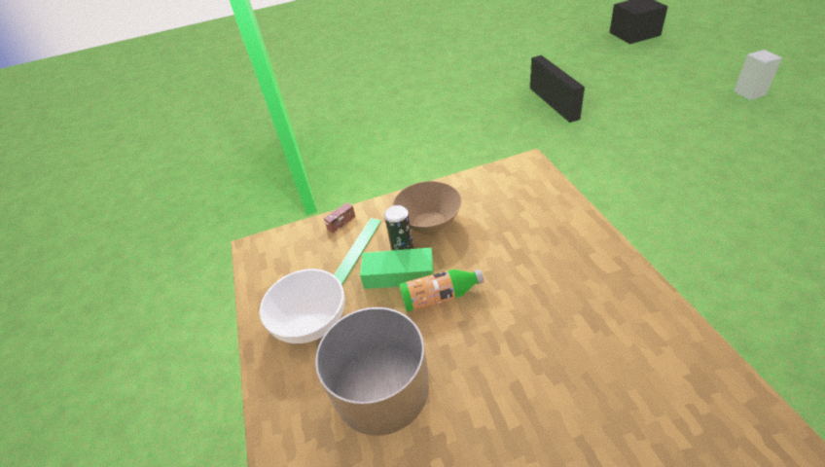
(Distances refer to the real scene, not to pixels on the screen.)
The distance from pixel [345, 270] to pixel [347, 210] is 18.3 centimeters.
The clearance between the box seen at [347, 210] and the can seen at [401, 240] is 16.9 centimeters.
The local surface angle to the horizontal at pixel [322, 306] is 0 degrees.
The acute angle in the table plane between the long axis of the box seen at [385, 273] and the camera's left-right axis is 1 degree.
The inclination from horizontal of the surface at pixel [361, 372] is 0 degrees.
